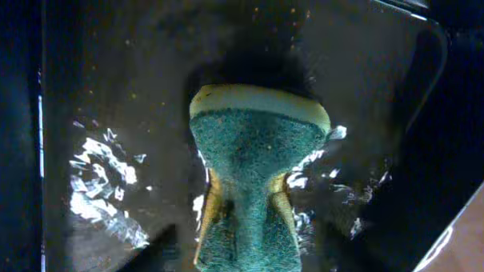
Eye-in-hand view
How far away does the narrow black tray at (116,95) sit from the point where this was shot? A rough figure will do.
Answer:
12 centimetres
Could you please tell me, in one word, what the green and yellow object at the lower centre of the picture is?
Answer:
Sponge
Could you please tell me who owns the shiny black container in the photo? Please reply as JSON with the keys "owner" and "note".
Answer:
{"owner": null, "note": "The photo doesn't show who owns the container, so I can't tell."}
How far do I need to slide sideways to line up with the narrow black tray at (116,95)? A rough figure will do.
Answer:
Left: 6 centimetres
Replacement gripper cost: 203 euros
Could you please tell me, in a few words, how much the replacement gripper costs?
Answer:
203 euros
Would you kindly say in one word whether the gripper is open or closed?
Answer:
Open
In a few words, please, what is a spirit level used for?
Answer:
Checking surfaces are level
